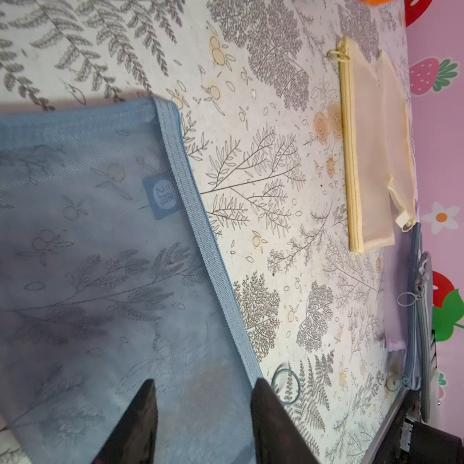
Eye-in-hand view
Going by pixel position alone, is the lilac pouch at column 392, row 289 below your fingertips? no
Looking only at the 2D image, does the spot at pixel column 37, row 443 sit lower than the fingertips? yes
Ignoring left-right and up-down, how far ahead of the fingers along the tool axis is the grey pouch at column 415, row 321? 215 millimetres
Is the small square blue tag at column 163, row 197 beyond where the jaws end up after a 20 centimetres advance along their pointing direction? no
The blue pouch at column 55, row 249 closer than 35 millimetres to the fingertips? no
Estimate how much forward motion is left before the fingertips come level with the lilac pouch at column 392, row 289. 247 millimetres
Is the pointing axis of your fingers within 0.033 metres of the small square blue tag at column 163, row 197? no
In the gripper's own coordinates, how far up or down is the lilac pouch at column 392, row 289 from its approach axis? 143 millimetres down
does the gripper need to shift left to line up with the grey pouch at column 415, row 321 no
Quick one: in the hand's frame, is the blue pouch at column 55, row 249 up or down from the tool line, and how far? 37 millimetres up
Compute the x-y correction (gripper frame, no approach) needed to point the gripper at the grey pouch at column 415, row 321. 290 millimetres right / 171 millimetres down
